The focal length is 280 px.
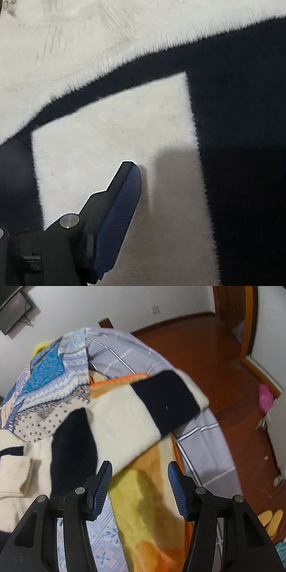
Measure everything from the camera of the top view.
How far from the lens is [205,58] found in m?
0.140

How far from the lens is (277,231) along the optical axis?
4.33 inches

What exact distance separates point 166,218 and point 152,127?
0.044 m

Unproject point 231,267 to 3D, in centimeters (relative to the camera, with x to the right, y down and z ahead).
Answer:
(3.6, 5.8, 11.0)

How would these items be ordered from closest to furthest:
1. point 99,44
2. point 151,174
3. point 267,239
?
point 267,239 < point 151,174 < point 99,44

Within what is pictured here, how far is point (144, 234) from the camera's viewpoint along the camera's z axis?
0.128 m

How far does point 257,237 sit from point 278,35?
11.1 cm

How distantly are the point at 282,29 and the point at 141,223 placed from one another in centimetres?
13.2

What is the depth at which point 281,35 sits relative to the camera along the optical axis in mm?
133

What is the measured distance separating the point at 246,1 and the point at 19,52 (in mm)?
156

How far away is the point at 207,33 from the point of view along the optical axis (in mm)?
141

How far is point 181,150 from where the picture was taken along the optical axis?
130 mm

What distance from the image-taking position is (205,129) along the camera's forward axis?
0.130m

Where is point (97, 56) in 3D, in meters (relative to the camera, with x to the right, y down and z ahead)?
(-0.028, -0.049, 0.156)

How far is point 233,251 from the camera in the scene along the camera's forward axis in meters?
0.113

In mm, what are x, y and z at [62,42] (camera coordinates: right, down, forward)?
(-55, -62, 166)

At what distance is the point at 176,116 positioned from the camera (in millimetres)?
133

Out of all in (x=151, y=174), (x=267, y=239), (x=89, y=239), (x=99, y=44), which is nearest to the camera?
(x=89, y=239)

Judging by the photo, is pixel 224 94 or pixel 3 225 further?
pixel 3 225

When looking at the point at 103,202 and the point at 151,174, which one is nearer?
the point at 103,202

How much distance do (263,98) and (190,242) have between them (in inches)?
3.17

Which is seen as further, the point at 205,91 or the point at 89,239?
the point at 205,91

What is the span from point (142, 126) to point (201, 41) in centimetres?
5.7
